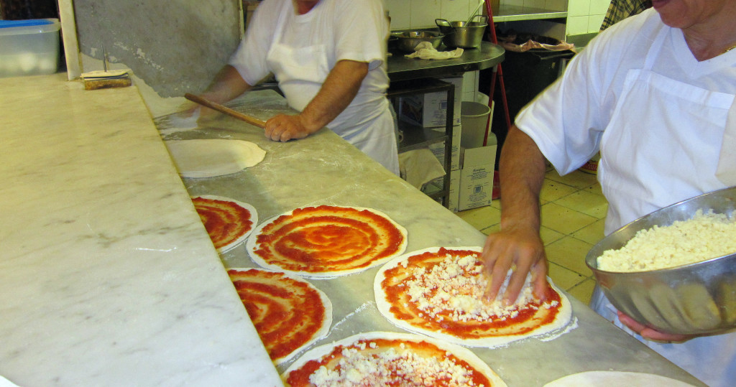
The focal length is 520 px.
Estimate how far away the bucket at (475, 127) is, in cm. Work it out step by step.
Edges: (476, 101), (475, 147)
True size: about 36.4 cm
Apparent size = sqrt((476 - 475)^2 + (147 - 101)^2) = 46 px
Depth = focal length * true size / apparent size = 520 * 36.4 / 46 = 411.5 cm
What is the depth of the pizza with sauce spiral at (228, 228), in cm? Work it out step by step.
Edges: (197, 196), (226, 252)
True size: about 18.1 cm
Apparent size = sqrt((226 - 197)^2 + (252 - 196)^2) = 63 px
Depth = focal length * true size / apparent size = 520 * 18.1 / 63 = 149.4 cm
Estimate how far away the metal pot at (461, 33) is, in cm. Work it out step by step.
Edges: (435, 23), (487, 19)
True size: about 38.4 cm
Apparent size = sqrt((487 - 435)^2 + (23 - 19)^2) = 52 px
Depth = focal length * true size / apparent size = 520 * 38.4 / 52 = 384.0 cm
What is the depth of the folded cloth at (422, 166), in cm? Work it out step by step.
Edges: (399, 154), (421, 189)
True size: about 29.0 cm
Apparent size = sqrt((421 - 399)^2 + (189 - 154)^2) = 41 px
Depth = focal length * true size / apparent size = 520 * 29.0 / 41 = 367.8 cm
